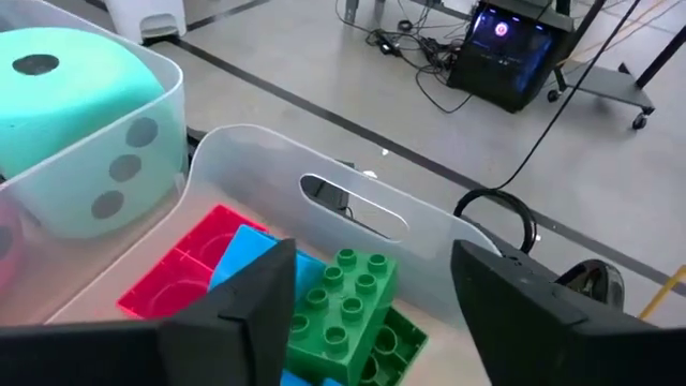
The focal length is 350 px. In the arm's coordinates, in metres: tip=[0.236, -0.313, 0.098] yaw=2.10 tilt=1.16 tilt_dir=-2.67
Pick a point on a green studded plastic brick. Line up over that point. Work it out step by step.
Green studded plastic brick: at (348, 306)
Going straight down, the gripper lands at: (357, 315)
Offset right in the picture ≈ -0.003 m
Offset up in the picture ≈ 0.004 m
Picture right, in the arm's axes = (cos(yaw), sin(yaw)) = (cos(2.10), sin(2.10)) = (-0.505, 0.863)
Picture up, in the arm's axes = (-sin(yaw), cos(yaw)) = (-0.863, -0.505)
Move = offset right × picture right + offset up × picture up = -0.003 × (-0.505, 0.863) + 0.004 × (-0.863, -0.505) = (-0.002, -0.005) m
Goal = tip + move = (0.236, -0.313) + (-0.002, -0.005) = (0.234, -0.318) m
Length of the move = √((-0.002)² + (-0.005)²) = 0.005 m
Lined up already (within 0.02 m)? 0.005 < 0.02, so yes
